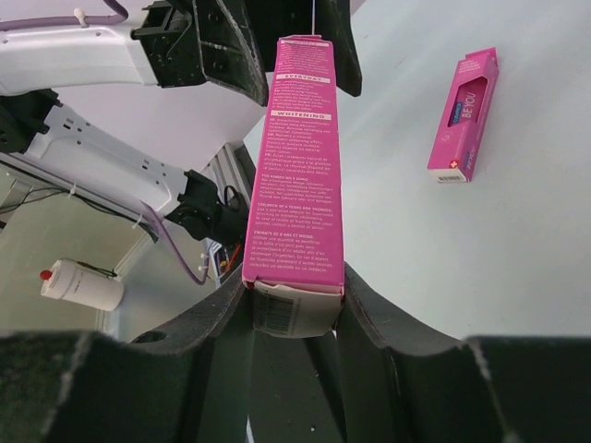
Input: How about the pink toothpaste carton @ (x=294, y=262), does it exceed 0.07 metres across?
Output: No
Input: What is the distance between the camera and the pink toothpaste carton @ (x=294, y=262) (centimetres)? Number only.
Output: 11.5
